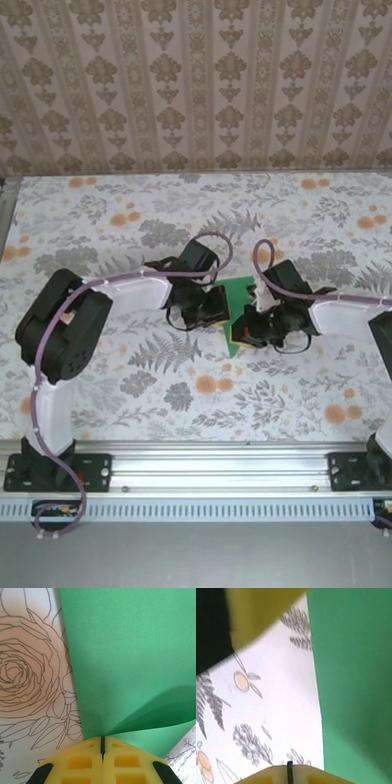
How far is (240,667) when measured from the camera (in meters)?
0.14

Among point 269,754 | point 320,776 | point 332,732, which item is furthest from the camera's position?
point 269,754

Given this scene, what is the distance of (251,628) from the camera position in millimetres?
66

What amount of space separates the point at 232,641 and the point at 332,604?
40 mm

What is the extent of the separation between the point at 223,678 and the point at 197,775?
7.7cm

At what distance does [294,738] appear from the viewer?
129 mm

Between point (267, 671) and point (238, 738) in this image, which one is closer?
point (267, 671)

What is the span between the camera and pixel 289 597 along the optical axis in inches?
2.87

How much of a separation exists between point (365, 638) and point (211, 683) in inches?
3.26

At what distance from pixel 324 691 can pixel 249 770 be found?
6.5 cm

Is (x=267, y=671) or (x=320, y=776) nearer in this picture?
(x=320, y=776)

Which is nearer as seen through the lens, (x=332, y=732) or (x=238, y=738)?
(x=332, y=732)

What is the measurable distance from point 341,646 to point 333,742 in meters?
0.03

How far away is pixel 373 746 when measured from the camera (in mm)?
105

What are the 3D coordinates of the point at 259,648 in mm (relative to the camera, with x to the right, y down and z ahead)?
(-12, -13, 124)

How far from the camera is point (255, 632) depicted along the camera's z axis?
0.219 feet

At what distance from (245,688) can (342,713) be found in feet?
0.15

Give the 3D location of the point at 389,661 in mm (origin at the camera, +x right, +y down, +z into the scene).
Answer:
(24, -6, 91)

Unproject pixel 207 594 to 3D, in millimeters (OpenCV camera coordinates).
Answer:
(-15, -16, 60)

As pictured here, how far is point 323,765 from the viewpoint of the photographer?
0.12 m

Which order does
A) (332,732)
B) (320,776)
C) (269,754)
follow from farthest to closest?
(269,754), (332,732), (320,776)

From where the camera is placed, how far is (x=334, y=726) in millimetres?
113

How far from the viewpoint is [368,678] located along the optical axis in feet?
0.32
